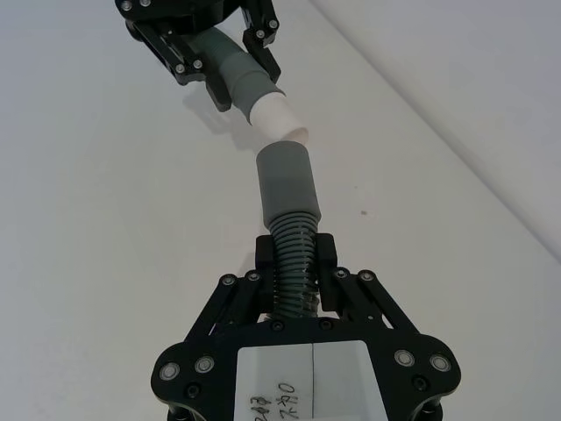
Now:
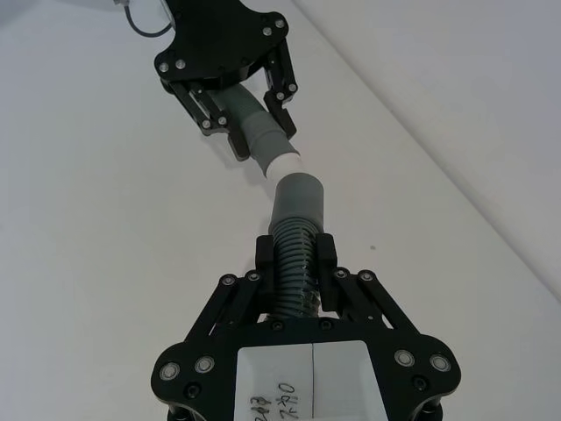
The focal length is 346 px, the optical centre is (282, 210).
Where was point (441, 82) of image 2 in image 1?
[427, 36]
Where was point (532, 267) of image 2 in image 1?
[524, 225]
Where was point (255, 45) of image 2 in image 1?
out of view
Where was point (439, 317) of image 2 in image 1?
[429, 278]
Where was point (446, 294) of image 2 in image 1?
[436, 255]
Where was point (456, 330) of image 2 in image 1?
[447, 291]
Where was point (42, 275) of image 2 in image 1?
[8, 255]
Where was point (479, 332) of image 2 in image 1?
[470, 292]
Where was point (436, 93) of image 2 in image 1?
[422, 49]
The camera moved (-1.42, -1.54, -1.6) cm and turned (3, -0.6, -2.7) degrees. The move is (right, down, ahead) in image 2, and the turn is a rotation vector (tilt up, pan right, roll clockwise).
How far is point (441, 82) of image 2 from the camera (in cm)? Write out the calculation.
Same point in image 1: (427, 36)
Lens distortion: small
With the camera's turn undone = (427, 36) rotated by (-3, 0.6, 2.7) degrees = (435, 64)
Parallax in y = 64 - 82 = -18 px
Pixels from centre = 64 - 210 = -146 px
Depth = (focal length × move down - pixels from centre × move ahead) / parallax = (346 × (-1.54) - (-146) × (-1.6)) / (-18) = (-532.84 - 233.6) / (-18) = -766.44 / (-18) = 42.6 cm
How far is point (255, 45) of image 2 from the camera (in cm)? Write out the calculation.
Same point in image 1: out of view, so can't triangulate
Estimated depth ≈ 20.8 cm
